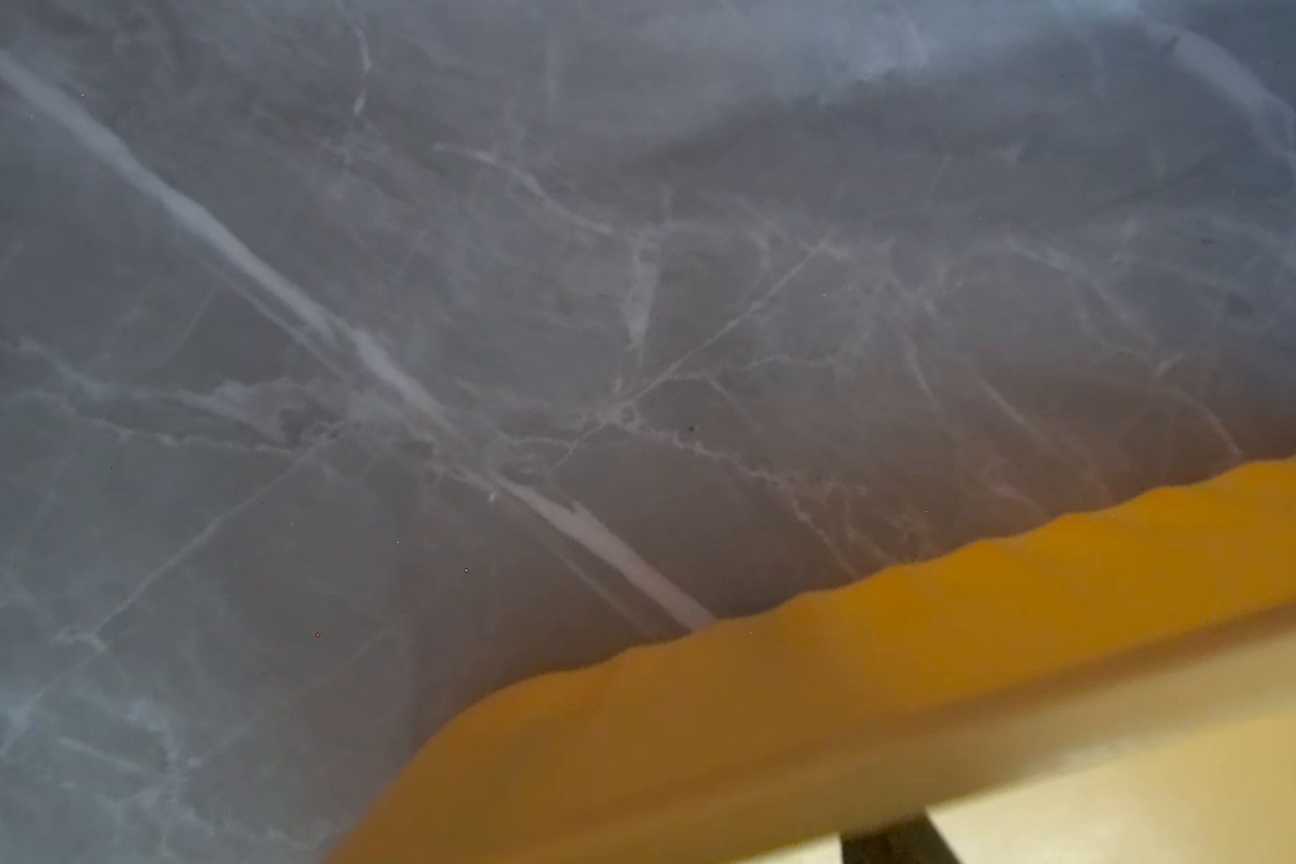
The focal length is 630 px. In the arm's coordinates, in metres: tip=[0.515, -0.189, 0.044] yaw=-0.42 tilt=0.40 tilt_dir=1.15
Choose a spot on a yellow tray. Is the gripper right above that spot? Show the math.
Yellow tray: at (1288, 626)
Spot straight below the gripper: (703, 691)
Offset right in the picture ≈ 0.047 m
Offset up in the picture ≈ 0.037 m
Picture right, in the arm's axes = (cos(yaw), sin(yaw)) = (cos(-0.42), sin(-0.42)) = (0.913, -0.408)
Picture up, in the arm's axes = (-sin(yaw), cos(yaw)) = (0.408, 0.913)
Move = offset right · picture right + offset up · picture up = 0.047 · (0.913, -0.408) + 0.037 · (0.408, 0.913) = (0.058, 0.015) m
Goal = tip + move = (0.515, -0.189) + (0.058, 0.015) = (0.573, -0.174) m
Length of the move = √(0.058² + 0.015²) = 0.060 m
Lined up (within 0.02 m)? 0.060 ≥ 0.02, so no
